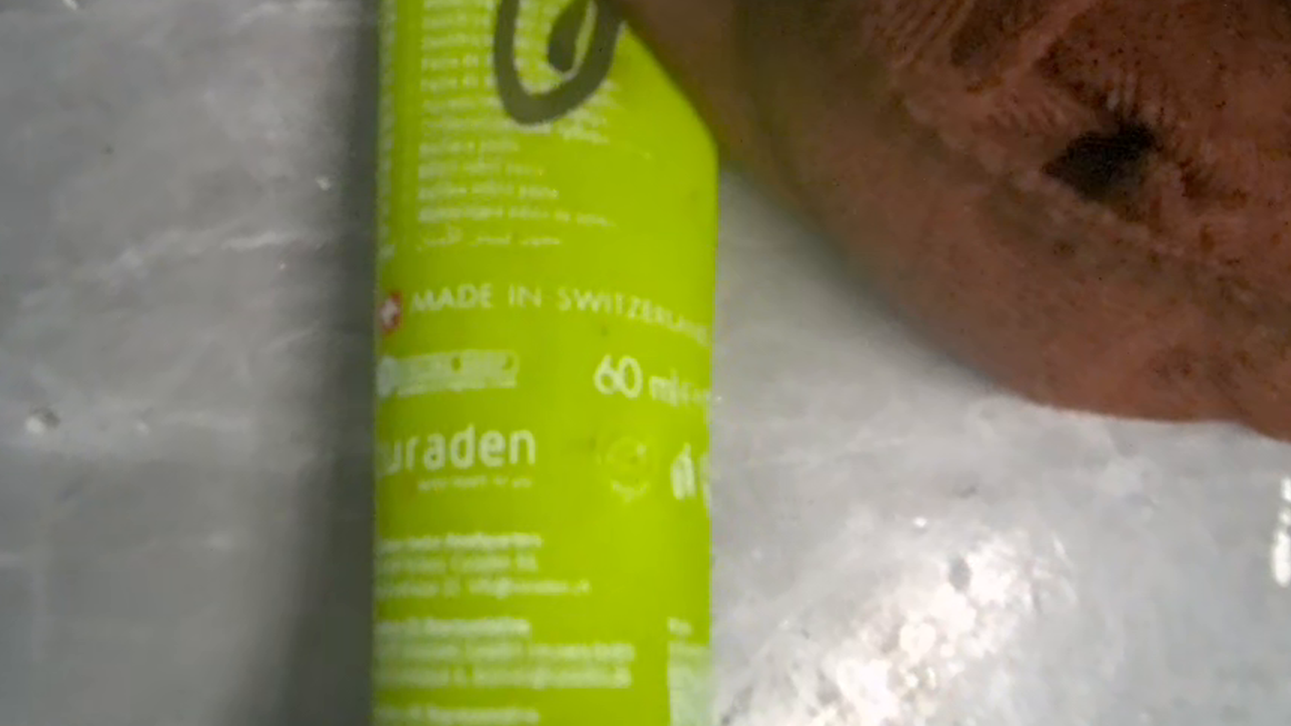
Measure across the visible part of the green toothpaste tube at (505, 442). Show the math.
True size ≈ 3.1 cm
Opposite edges: (375, 442), (706, 442)
Size in the image = 706 − 375 = 331 px
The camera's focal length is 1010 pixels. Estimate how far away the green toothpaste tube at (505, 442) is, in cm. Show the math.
Distance from the camera = focal length × true size / size in the image = 1010 × 3.1 / 331 = 9.5 cm
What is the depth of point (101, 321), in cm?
10.2
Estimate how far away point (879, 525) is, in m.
0.113
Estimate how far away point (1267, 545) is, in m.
0.123
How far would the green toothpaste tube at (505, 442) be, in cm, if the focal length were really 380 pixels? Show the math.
Distance from the camera = focal length × true size / size in the image = 380 × 3.1 / 331 = 3.6 cm
